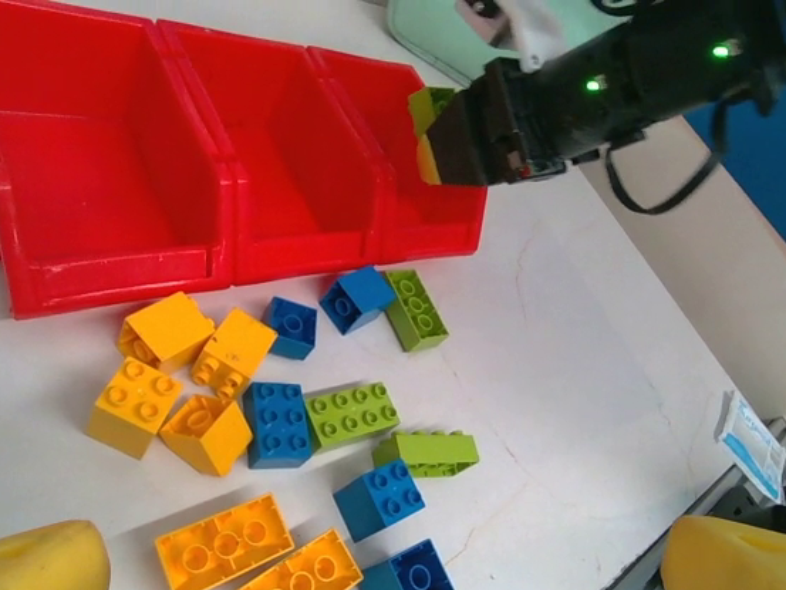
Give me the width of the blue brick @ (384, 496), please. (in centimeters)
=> 3.2 centimeters.
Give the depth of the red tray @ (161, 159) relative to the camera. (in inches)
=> 14.4 inches.
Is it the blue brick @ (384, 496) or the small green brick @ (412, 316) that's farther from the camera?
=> The small green brick.
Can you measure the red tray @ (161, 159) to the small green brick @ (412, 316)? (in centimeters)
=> 20.8 centimeters.
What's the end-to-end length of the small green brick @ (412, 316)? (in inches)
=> 2.7 inches.
